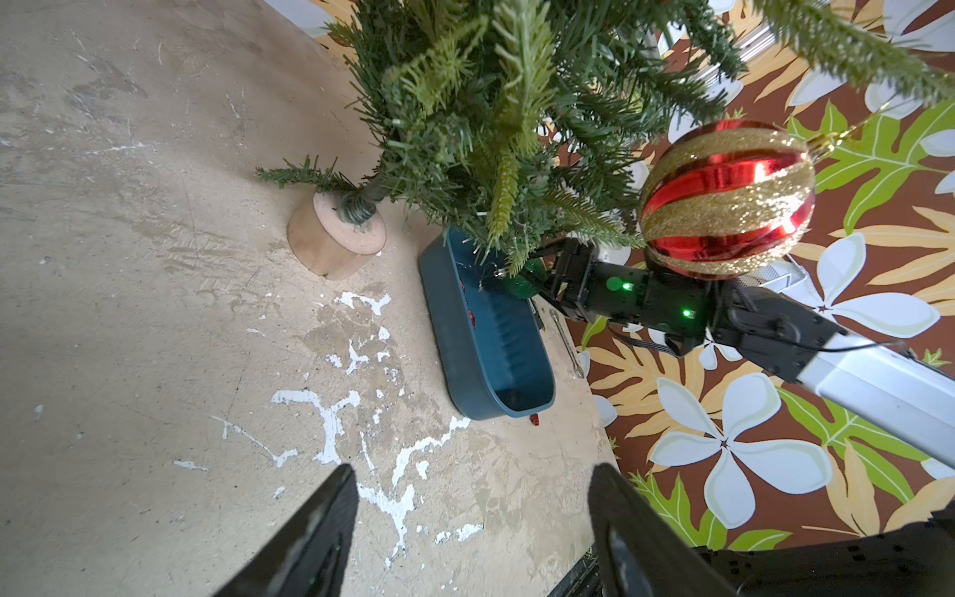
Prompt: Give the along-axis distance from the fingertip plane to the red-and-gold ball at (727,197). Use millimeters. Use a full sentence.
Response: The axial distance from the jaws to the red-and-gold ball at (727,197) is 93 millimeters.

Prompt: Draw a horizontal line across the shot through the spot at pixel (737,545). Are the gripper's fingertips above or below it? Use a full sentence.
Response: The gripper's fingertips appear above the spot at pixel (737,545) in the shot.

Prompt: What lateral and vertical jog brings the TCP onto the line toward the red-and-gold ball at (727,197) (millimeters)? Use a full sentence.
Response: To line the gripper up with the red-and-gold ball at (727,197), it should move 116 millimeters to the right and 56 millimeters up.

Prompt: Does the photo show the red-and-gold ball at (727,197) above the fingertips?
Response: Yes.

